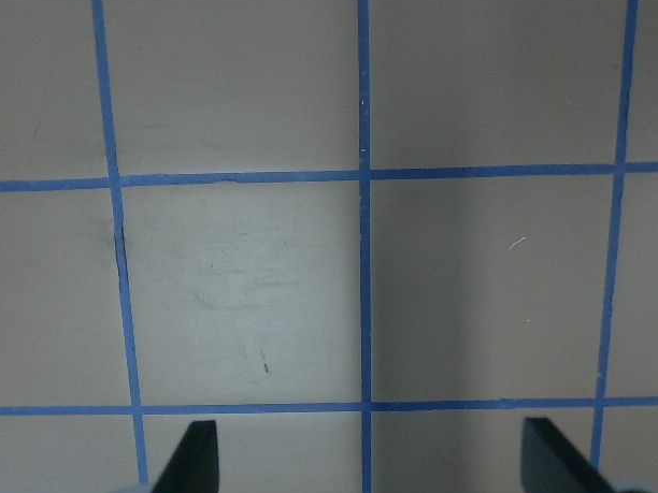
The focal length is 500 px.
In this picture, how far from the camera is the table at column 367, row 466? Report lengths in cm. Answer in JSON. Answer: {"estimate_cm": 52.7}
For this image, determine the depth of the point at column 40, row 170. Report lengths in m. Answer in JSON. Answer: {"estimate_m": 0.479}
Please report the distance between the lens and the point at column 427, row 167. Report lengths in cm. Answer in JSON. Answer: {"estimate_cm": 47.3}
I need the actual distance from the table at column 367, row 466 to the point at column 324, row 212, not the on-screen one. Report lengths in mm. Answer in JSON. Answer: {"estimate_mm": 275}
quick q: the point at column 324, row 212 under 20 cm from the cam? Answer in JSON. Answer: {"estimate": false}
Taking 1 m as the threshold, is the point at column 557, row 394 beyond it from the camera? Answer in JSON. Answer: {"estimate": false}
